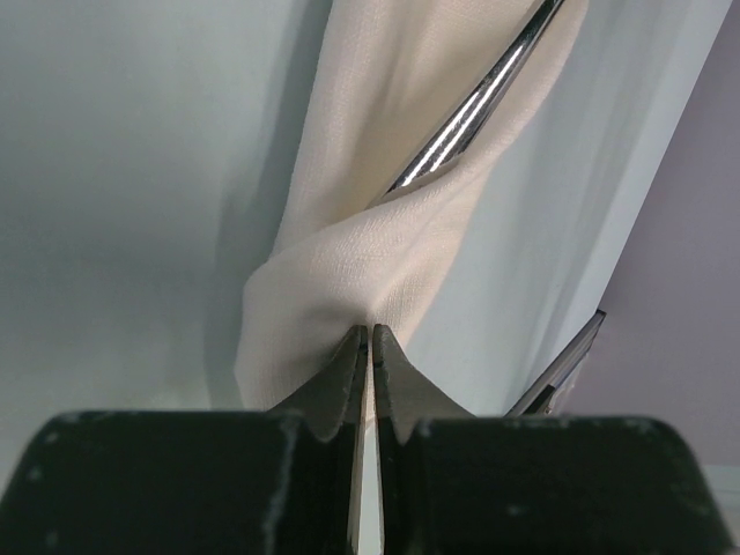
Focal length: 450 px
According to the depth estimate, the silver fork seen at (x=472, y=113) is 5.5in from the camera.
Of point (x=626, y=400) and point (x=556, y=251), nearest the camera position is point (x=556, y=251).
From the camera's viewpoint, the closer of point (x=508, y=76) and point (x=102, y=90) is point (x=102, y=90).
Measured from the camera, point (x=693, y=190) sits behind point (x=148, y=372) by 19.2in.
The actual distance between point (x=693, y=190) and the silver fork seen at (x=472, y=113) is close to 24.2in.
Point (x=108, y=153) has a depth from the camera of 3.3in.
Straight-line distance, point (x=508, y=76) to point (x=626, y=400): 31.8in.
